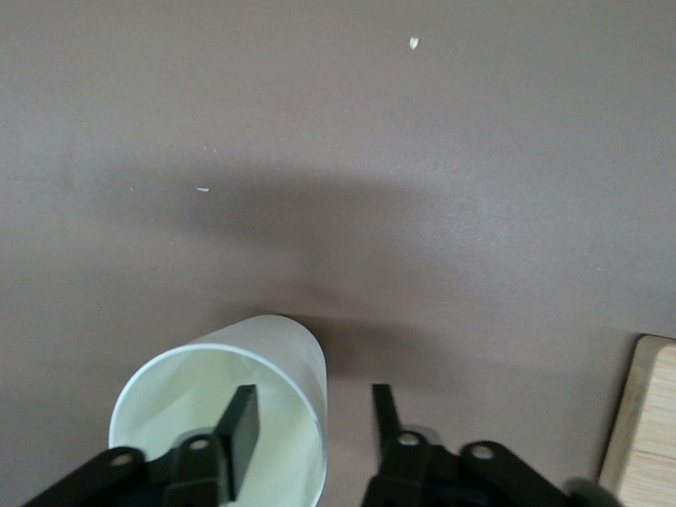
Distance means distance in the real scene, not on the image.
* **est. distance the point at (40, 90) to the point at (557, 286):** 283 mm.
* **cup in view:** Yes.
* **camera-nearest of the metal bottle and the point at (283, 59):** Not in frame.
